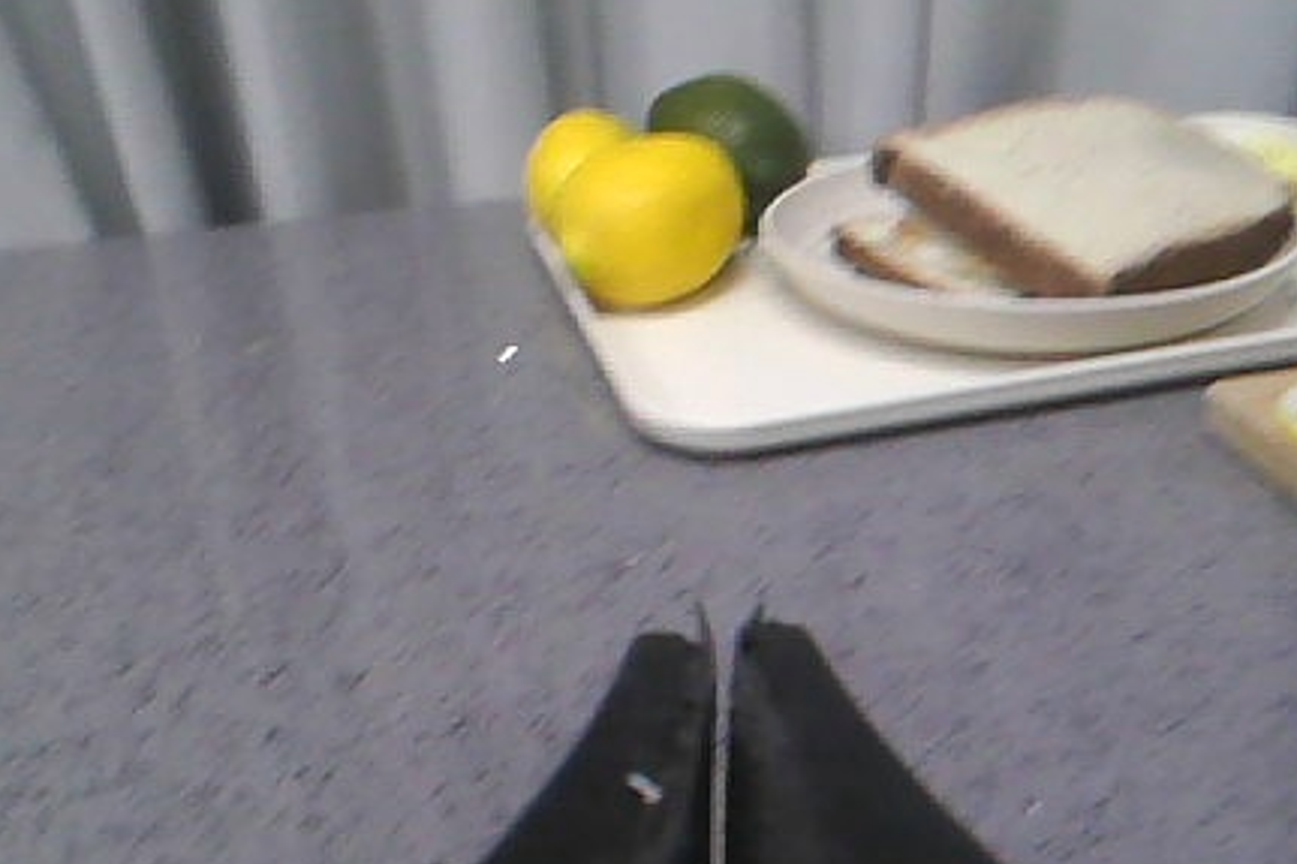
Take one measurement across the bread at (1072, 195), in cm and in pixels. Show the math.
Actual size ≈ 14.3 cm
Edges: (904, 195), (1292, 195)
Apparent size = 1292 − 904 = 388 px
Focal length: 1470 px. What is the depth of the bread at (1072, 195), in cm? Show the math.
Distance = focal length × actual size ÷ apparent size = 1470 × 14.3 ÷ 388 = 54.2 cm
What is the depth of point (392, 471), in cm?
45.1
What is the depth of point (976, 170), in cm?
52.0
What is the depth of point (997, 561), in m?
0.380
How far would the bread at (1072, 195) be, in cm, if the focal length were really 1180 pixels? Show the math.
Distance = focal length × actual size ÷ apparent size = 1180 × 14.3 ÷ 388 = 43.5 cm
